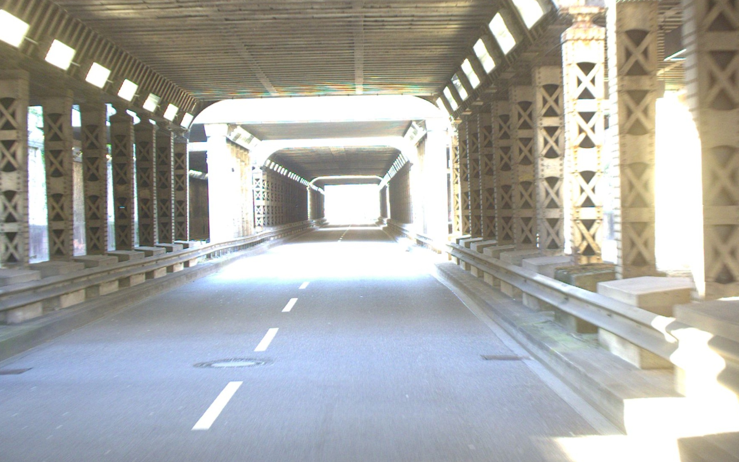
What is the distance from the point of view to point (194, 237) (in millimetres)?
40688

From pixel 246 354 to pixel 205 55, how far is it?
14961mm

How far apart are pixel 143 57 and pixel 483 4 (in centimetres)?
881

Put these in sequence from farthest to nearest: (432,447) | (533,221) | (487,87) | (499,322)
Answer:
(487,87), (533,221), (499,322), (432,447)

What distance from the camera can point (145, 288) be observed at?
26.9 meters

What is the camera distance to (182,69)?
32556 millimetres

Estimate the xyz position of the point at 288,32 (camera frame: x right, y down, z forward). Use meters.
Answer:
(-1.48, -3.59, 26.54)

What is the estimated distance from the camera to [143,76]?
1171 inches

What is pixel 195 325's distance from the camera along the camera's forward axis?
20046mm

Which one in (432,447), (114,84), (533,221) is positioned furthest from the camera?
(114,84)

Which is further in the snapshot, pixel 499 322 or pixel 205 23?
pixel 205 23

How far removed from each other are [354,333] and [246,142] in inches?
1501

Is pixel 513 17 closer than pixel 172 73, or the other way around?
pixel 513 17

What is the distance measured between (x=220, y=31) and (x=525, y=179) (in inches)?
251

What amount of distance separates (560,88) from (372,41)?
7.71 metres

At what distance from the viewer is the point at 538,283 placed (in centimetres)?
1967

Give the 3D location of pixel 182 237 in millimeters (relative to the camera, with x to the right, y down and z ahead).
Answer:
(-4811, 163, 37541)

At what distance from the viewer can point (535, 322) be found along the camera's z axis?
57.1ft

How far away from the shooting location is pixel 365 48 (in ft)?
96.5

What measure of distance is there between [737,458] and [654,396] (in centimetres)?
265

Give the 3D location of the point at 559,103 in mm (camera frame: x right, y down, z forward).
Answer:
(2733, -1824, 20936)

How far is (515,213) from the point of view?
27610mm

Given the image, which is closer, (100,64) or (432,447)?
(432,447)
